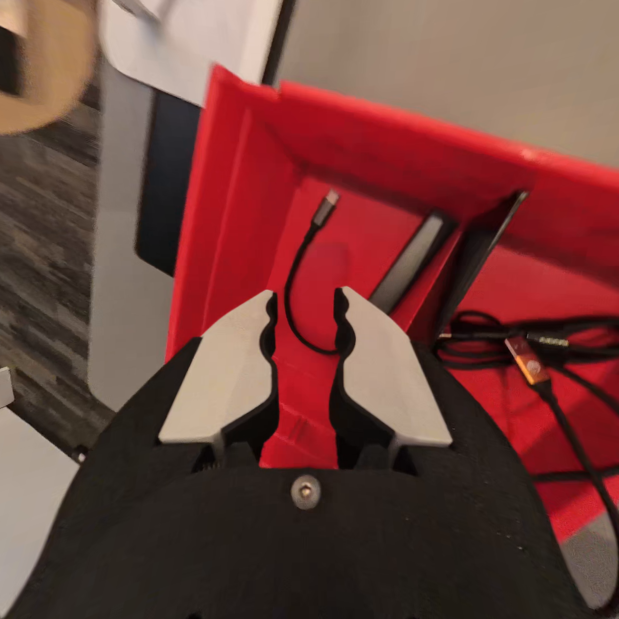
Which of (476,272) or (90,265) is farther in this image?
(90,265)

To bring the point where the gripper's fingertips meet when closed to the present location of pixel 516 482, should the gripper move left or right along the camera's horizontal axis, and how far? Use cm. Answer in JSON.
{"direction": "right", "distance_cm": 4.5}

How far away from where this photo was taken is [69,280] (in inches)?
60.37

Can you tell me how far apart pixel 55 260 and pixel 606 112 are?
2.165 m

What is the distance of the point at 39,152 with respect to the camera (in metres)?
1.311

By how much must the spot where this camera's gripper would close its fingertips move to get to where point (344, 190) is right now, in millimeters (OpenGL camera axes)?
(28, 85, -60)

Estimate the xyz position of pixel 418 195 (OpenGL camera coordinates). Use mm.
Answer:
(74, 77, -177)

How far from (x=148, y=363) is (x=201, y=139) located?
317 millimetres

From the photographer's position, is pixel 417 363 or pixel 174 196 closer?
pixel 417 363

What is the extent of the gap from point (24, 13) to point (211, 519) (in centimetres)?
17.5

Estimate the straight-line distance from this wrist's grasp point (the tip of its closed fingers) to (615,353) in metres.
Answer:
0.190

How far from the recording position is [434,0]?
159 mm

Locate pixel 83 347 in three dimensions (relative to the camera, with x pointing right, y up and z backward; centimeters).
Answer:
(-146.8, -24.4, -168.8)

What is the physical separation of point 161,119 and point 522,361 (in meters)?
0.355

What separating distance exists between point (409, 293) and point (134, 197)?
0.970 ft

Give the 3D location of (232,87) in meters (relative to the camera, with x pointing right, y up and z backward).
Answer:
(-0.036, 0.105, -0.122)

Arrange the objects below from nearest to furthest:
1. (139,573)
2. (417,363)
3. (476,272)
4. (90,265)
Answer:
(139,573), (417,363), (476,272), (90,265)

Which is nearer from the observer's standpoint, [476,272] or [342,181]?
[476,272]

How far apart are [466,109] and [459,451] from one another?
0.676 feet

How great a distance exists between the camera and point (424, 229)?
0.609 feet

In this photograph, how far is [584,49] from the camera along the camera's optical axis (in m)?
0.144

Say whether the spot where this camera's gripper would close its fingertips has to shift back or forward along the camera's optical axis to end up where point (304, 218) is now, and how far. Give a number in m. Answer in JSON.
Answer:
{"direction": "forward", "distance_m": 0.078}

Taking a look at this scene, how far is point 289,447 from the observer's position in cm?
19.3

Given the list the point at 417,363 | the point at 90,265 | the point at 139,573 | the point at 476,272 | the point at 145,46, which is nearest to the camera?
the point at 139,573

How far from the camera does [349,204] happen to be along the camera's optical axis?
8.12 inches

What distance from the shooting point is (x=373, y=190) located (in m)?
0.197

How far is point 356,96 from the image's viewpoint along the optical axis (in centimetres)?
18.6
